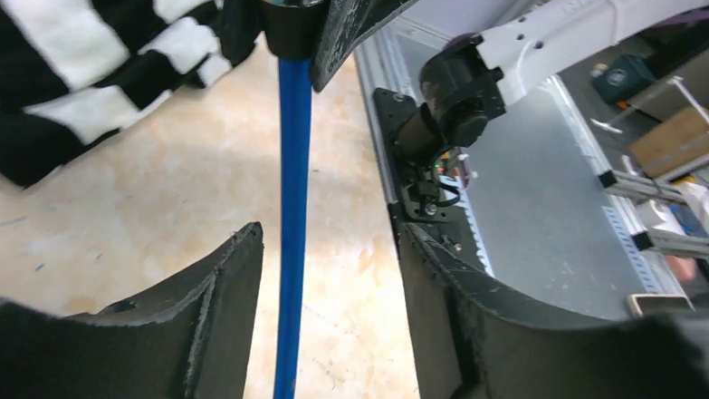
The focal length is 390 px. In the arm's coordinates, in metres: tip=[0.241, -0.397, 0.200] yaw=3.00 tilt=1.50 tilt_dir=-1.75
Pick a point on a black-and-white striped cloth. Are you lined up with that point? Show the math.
Black-and-white striped cloth: at (75, 42)
Where the gripper would land if lowered straight down: (232, 344)
Offset right in the picture ≈ -0.172 m
Offset up in the picture ≈ 0.213 m
Picture right, in the arm's axes = (cos(yaw), sin(yaw)) = (cos(3.00), sin(3.00)) = (-0.990, 0.141)
Picture up, in the arm's axes = (-sin(yaw), cos(yaw)) = (-0.141, -0.990)
Move = offset right × picture right + offset up × picture up = -0.172 × (-0.990, 0.141) + 0.213 × (-0.141, -0.990) = (0.140, -0.235) m
Goal = tip + move = (0.241, -0.397) + (0.140, -0.235) = (0.381, -0.632) m
Distance to move = √(0.140² + (-0.235)²) = 0.274 m
Lined up (within 0.02 m)? 0.274 ≥ 0.02, so no
